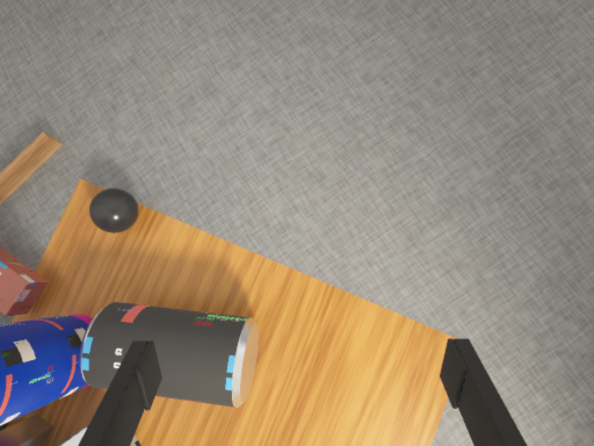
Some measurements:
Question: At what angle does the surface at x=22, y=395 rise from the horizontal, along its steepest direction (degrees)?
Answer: 90

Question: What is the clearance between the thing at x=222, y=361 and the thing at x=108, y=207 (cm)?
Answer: 6.0

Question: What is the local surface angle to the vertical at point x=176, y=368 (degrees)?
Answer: 84

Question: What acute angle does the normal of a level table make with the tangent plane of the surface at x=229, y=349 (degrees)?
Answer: 65

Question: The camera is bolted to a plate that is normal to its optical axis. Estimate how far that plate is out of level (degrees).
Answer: 9

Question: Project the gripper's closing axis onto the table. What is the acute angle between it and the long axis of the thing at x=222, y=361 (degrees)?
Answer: 6

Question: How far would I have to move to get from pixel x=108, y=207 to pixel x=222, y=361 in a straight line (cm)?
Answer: 16.1

